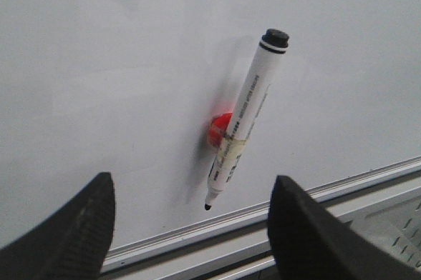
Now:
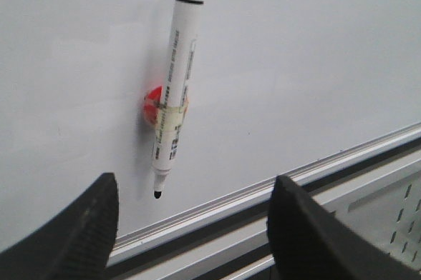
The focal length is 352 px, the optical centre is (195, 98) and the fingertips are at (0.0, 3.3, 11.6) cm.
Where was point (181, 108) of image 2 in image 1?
[246, 141]
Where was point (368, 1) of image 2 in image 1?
out of view
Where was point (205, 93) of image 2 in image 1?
[262, 120]
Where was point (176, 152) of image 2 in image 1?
[232, 176]
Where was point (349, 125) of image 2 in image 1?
[383, 149]
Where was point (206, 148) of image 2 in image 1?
[252, 165]
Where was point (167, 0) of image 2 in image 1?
[250, 37]
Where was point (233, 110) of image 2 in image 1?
[283, 134]
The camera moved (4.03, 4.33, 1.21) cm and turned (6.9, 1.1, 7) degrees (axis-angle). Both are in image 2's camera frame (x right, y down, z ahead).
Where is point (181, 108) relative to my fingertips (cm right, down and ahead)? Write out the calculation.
Match in image 1: (246, 141)
Lens distortion: small
Without the rotation = (246, 141) rotated by (-6.9, -1.1, -7) degrees = (248, 178)
Shift in y = 178 - 108 = 70 px
Pixels from centre = 178 - 98 = 80 px
Depth = (focal length * move down - pixels from centre * move ahead) / shift = (352 * 4.33 - 80 * 1.21) / 70 = (1524.16 - 96.8) / 70 = 1427.36 / 70 = 20.4 cm
Right of the camera = (x - centre x) * depth / focal length = (181 - 195) * 20.4 / 352 = -0.8 cm
Down from the camera = (y - centre y) * depth / focal length = (108 - 98) * 20.4 / 352 = 0.6 cm
From the fingertips = (right, down, depth) - fingertips = (-0.8, 0.6, 20.4) - (0.0, 3.3, 11.6) = (-0.8, -2.7, 8.8) cm
If I closed now, would that point be between the fingertips? no
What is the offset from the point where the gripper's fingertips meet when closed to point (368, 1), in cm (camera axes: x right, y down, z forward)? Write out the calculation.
Match in image 1: out of view, so can't triangulate
Depth by eye: about 27.9 cm
Right of the camera = (x - centre x) * depth / focal length = (368 - 195) * 27.9 / 352 = 13.7 cm
Down from the camera = (y - centre y) * depth / focal length = (1 - 98) * 27.9 / 352 = -7.7 cm
From the fingertips = (right, down, depth) - fingertips = (13.7, -7.7, 27.9) - (0.0, 3.3, 11.6) = (13.7, -11.0, 16.3) cm
If I closed now, would that point be between the fingertips? no
